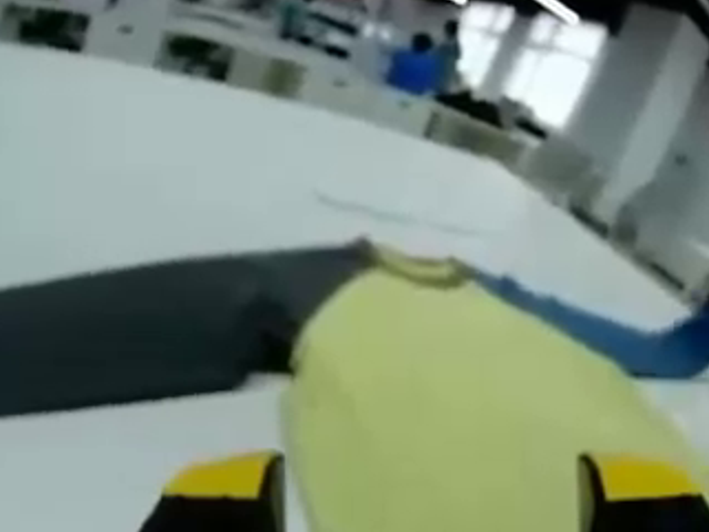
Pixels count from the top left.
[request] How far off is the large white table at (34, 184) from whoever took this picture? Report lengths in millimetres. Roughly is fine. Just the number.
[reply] 365
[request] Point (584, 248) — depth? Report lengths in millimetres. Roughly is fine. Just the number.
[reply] 865
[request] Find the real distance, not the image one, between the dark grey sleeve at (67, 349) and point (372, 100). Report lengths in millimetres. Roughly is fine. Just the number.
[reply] 2402
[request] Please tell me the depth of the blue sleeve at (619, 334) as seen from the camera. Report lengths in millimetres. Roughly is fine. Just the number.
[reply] 516
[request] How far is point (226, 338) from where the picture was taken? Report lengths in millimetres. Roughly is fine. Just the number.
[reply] 297
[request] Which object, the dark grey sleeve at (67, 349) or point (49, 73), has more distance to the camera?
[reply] point (49, 73)
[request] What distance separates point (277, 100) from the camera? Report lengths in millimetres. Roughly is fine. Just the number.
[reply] 1062
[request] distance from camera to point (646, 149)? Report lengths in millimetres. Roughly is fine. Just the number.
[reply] 3718
